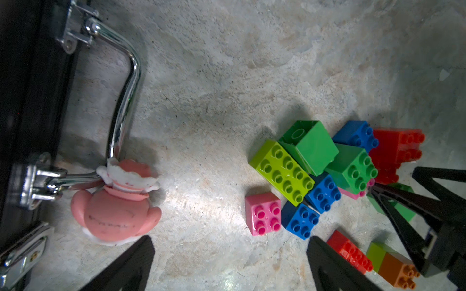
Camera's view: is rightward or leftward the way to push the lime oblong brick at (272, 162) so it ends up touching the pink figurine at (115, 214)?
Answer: Leftward.
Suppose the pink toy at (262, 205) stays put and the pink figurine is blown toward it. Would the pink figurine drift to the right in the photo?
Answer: Yes.
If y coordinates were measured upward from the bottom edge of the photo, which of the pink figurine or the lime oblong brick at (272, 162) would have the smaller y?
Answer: The pink figurine.
